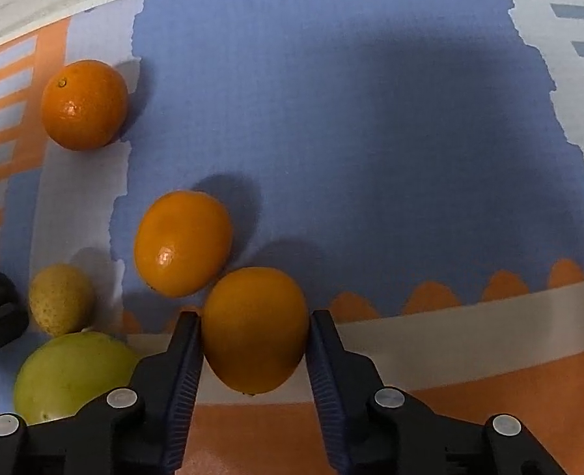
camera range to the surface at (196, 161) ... 6.0 inches
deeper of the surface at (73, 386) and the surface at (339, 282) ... the surface at (339, 282)
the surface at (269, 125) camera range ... 6.0 inches
